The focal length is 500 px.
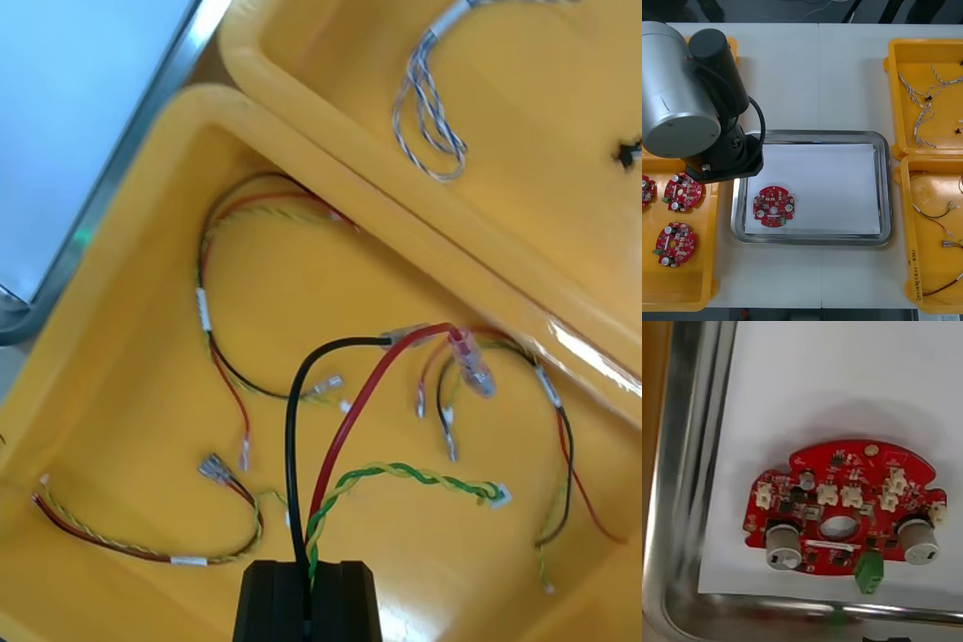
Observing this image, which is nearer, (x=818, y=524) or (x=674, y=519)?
(x=674, y=519)

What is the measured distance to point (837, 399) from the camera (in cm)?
21.2

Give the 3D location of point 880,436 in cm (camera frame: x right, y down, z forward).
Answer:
(3.5, -2.1, 22.5)

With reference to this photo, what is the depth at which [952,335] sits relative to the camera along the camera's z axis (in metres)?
0.203

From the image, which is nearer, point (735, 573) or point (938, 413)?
point (938, 413)

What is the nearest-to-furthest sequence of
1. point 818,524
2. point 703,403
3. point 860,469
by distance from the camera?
point 703,403, point 860,469, point 818,524

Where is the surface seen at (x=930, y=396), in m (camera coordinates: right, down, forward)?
(0.055, -0.037, 0.217)

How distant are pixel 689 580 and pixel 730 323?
13.0cm

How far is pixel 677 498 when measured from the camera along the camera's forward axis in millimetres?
200

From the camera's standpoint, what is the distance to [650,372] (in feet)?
0.646

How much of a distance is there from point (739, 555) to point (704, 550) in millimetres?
18

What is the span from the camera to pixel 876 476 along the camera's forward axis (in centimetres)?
22.1

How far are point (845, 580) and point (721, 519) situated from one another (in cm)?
7.7

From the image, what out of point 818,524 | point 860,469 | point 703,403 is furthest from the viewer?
point 818,524

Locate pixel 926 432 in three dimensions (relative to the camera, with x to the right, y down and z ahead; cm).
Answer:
(5.5, -2.2, 22.7)

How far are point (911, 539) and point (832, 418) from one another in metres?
0.066

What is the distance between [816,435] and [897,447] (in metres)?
0.035

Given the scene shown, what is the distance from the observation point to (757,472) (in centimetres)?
22.7

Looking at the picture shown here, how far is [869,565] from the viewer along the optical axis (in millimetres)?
251

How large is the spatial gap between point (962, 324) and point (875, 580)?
0.125 metres

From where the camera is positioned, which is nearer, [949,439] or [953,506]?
[949,439]

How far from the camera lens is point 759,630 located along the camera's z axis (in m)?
0.256

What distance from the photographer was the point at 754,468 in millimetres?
226
